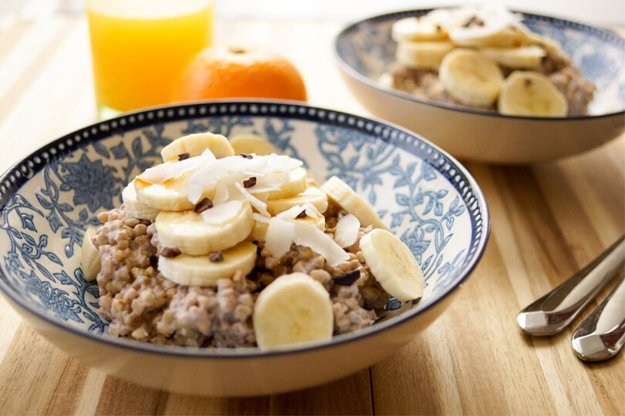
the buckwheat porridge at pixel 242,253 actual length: 12.0 cm
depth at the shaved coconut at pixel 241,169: 34.2 cm
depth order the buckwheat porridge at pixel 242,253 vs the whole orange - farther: The whole orange
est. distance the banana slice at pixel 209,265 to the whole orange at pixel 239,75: 17.5 cm
